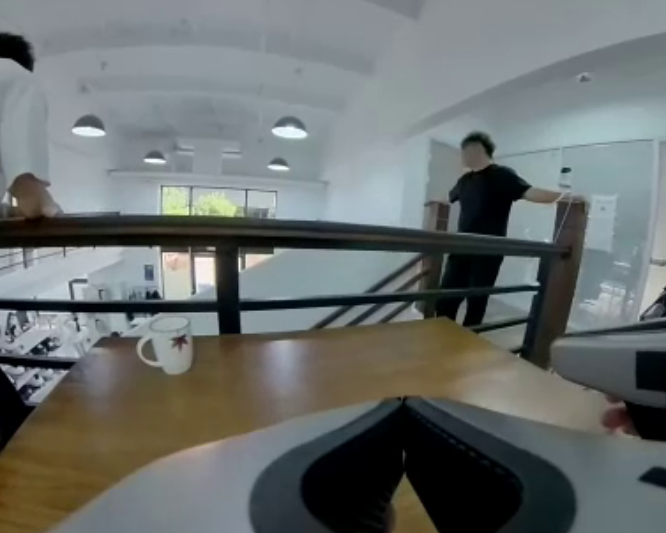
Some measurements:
> Distance of the point at <414, 240> from the lens?
The depth is 31.9 inches.
> How far does the mug at <166, 343> lie from the point of view of this shot?
Roughly 18.0 inches from the viewpoint.
> The dark railing at <269, 235> is how far from the camera?
Approximately 27.6 inches.
> What's the depth of the point at <412, 85> in this frame?
101.0 inches from the camera.
> Give me the depth of the point at <159, 350>.
That's 18.0 inches.
